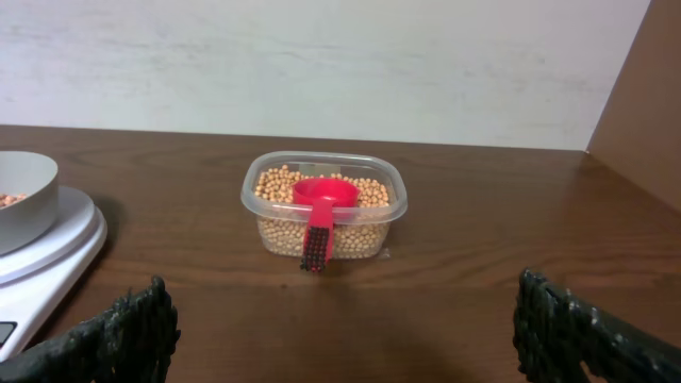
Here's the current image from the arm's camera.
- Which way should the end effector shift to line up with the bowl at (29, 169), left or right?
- Left.
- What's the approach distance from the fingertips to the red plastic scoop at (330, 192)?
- Approximately 24.7cm.
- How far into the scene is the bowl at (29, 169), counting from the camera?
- Approximately 32.2cm.
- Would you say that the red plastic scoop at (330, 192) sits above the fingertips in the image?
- Yep.
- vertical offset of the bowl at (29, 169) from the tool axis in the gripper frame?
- Down: 4.5cm.
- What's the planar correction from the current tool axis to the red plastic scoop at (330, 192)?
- Left: 0.9cm, then down: 7.7cm.
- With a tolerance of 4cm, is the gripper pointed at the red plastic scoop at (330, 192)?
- Nope.
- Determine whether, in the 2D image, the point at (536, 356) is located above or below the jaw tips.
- Below.
